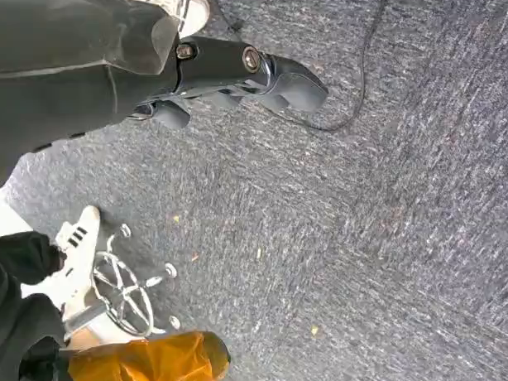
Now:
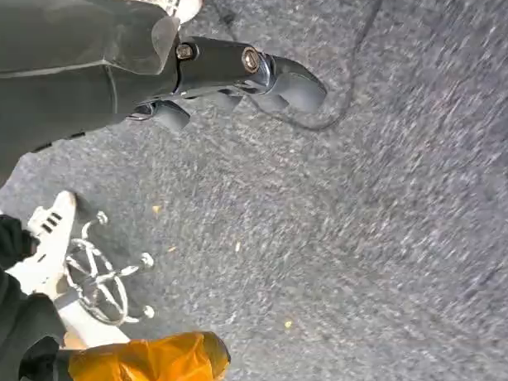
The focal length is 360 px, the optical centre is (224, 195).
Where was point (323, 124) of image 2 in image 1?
[337, 124]
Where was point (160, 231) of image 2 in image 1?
[181, 241]
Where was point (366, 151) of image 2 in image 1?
[383, 149]
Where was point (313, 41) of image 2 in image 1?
[322, 42]
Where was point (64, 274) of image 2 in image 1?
[91, 287]
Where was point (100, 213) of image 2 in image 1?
[123, 225]
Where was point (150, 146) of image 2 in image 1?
[168, 157]
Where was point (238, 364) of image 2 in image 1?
[266, 374]
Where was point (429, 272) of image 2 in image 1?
[459, 271]
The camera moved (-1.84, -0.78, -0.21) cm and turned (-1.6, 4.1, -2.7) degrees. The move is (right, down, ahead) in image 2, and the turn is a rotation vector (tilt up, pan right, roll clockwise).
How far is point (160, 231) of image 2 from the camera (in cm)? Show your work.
Same point in image 1: (181, 241)
Lens distortion: small
Without the rotation = (181, 241) rotated by (1.6, -4.1, 2.7) degrees = (153, 229)
Disparity in x = 153 - 160 = -7 px, too small to triangulate
Depth by eye ≈ 108.8 cm
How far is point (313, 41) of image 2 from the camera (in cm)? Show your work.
Same point in image 1: (322, 42)
Lens distortion: small
Without the rotation = (322, 42) rotated by (1.6, -4.1, 2.7) degrees = (303, 37)
Disparity in x = 303 - 313 = -10 px
Pixels from centre = 303 - 224 = 79 px
Depth = (focal length × move right - pixels from centre × move ahead) / disparity = (360 × (-1.84) - 79 × (-0.21)) / (-10) = (-662.4 - (-16.59)) / (-10) = -645.81 / (-10) = 64.6 cm
